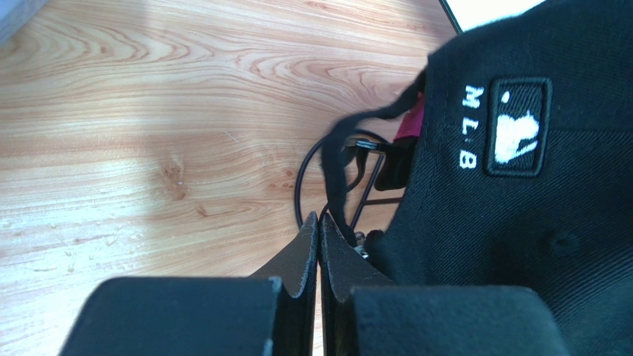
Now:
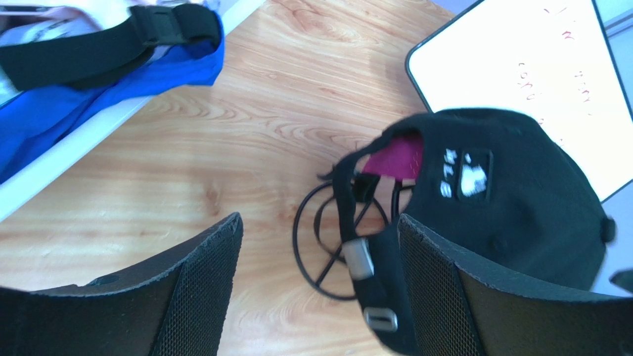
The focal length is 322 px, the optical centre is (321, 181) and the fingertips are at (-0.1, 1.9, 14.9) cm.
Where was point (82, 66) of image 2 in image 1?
out of view
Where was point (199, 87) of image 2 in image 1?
[125, 12]
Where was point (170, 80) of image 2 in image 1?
out of view
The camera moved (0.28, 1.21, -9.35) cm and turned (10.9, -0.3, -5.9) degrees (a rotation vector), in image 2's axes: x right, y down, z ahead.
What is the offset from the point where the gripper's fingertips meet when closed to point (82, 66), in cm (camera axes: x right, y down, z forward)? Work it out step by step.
In image 1: out of view, so can't triangulate
Depth ≈ 15.8 cm
Right of the camera ≈ -11.9 cm
Down from the camera ≈ -5.7 cm
Offset = (right, down, depth) - fingertips = (-11.9, -5.7, 15.8) - (-0.1, 1.9, 14.9) = (-11.8, -7.6, 0.9) cm
Is that point where the fingertips would close? no
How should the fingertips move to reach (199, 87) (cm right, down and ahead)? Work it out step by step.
In image 1: (125, 12)
Lens distortion: small
Corrected for the turn = (125, 12) rotated by (-10.9, 0.3, 5.9) degrees = (157, 67)
Shift in x = 157 - 199 = -42 px
Pixels from centre = 157 - 321 = -164 px
Depth = (focal length × move right - pixels from centre × move ahead) / shift = (322 × 0.28 - (-164) × (-9.35)) / (-42) = (90.16 - 1533.4) / (-42) = -1443.24 / (-42) = 34.4 cm
Right of the camera = (x - centre x) × depth / focal length = (199 - 321) × 34.4 / 322 = -13.0 cm
Down from the camera = (y - centre y) × depth / focal length = (87 - 181) × 34.4 / 322 = -10.0 cm
Offset = (right, down, depth) - fingertips = (-13.0, -10.0, 34.4) - (-0.1, 1.9, 14.9) = (-12.9, -11.9, 19.5) cm
Is that point where the fingertips would close? no
